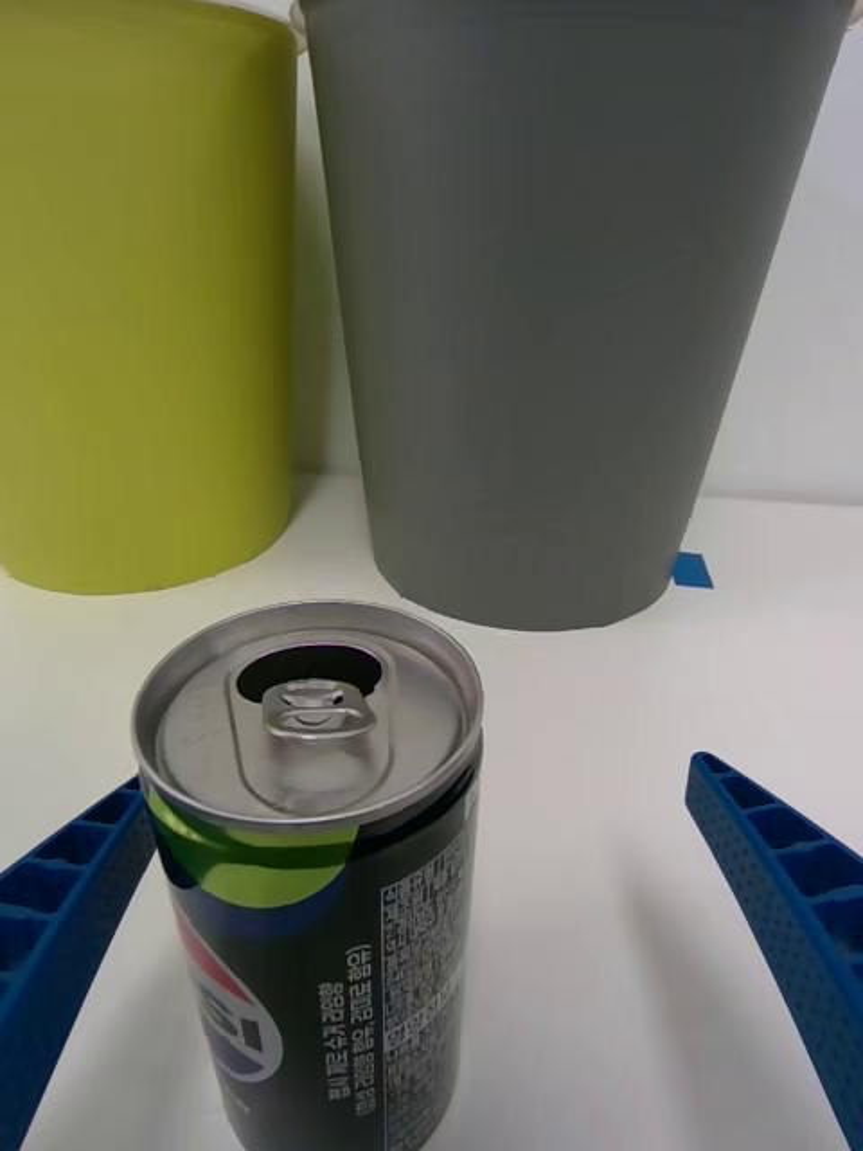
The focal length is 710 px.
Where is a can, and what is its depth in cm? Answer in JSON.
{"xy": [315, 817], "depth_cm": 8.7}
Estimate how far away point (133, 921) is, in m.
0.182
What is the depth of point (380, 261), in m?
0.251
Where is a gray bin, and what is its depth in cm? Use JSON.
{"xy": [549, 281], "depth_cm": 23.0}
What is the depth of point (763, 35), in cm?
19.6
